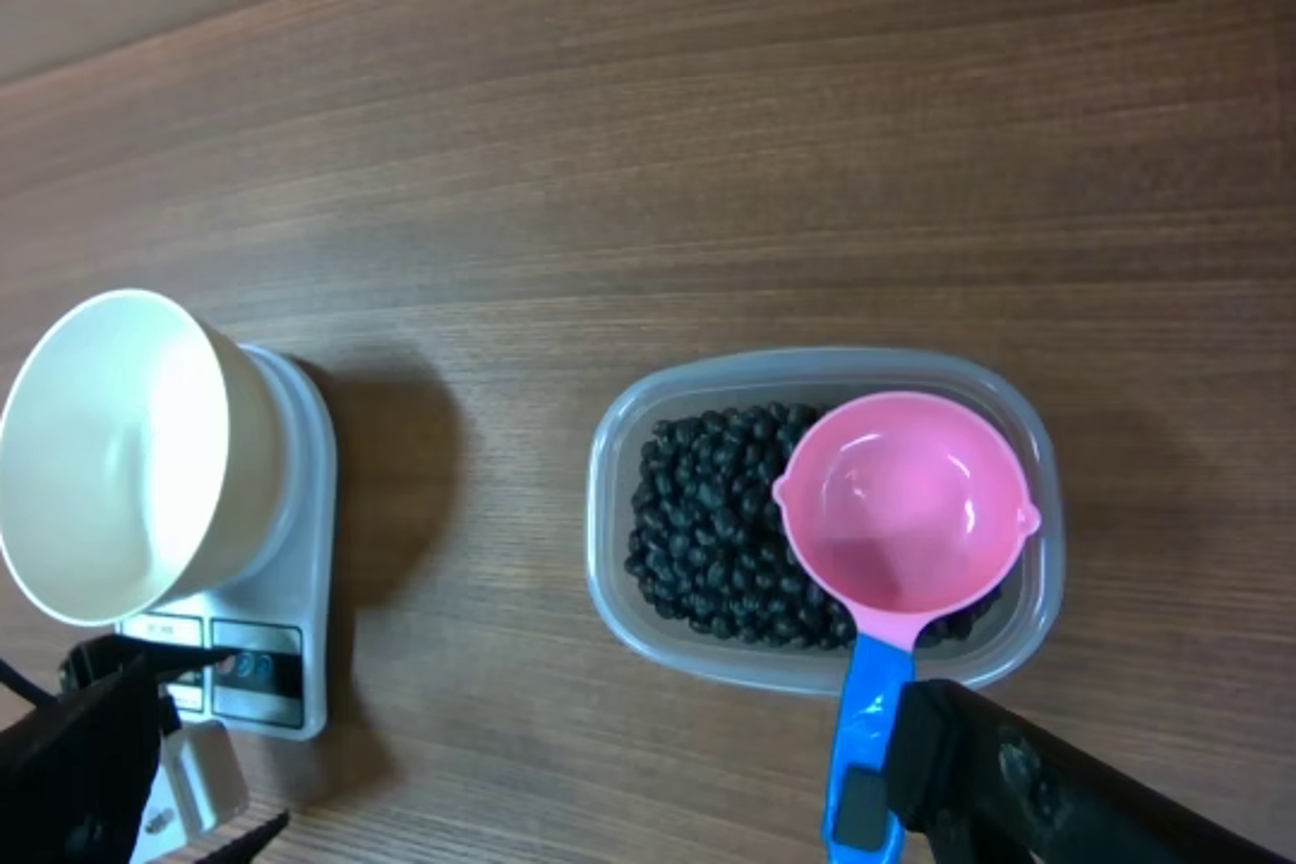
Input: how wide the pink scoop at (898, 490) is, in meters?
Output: About 0.073 meters.
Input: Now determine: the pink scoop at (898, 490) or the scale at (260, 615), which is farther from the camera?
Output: The scale.
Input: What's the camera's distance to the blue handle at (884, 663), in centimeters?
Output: About 25.1 centimeters.
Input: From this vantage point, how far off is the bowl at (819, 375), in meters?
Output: About 0.282 meters.
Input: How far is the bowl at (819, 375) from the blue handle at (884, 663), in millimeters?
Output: About 101 millimeters.
